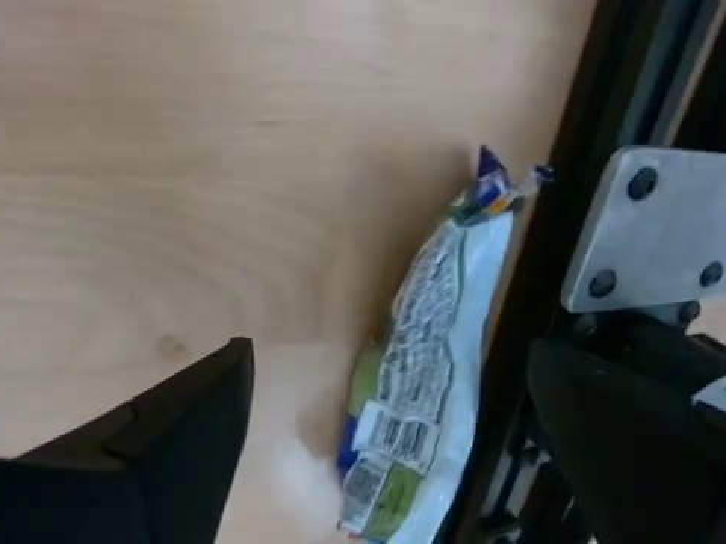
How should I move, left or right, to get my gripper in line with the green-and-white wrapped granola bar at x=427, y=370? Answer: right
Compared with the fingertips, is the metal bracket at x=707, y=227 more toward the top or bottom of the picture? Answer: top
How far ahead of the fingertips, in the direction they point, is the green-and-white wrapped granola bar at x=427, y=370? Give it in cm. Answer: around 3.2 centimetres
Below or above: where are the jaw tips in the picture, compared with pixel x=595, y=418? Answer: above
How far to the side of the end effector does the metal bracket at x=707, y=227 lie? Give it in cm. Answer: right 10.7 centimetres
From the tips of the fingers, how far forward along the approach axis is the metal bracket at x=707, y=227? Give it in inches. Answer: around 2.3 inches
